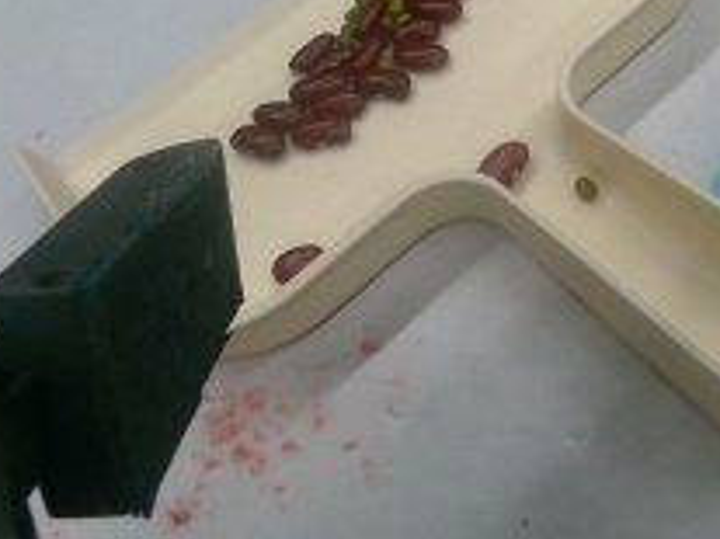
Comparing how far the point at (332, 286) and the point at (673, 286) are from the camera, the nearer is the point at (673, 286).
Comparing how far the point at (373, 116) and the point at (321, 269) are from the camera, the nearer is the point at (321, 269).
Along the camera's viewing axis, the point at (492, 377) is 15 centimetres out.
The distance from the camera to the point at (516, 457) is 14 centimetres.
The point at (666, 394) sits 14 centimetres from the camera.
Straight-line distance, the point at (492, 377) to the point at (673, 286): 4 centimetres.
